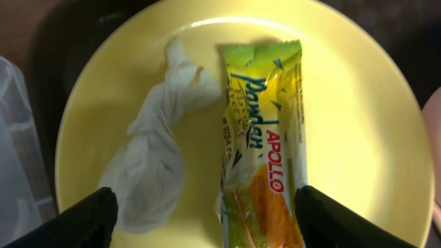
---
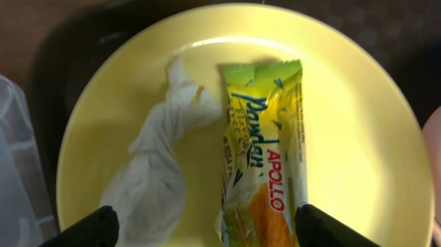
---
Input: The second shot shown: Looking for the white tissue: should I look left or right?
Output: left
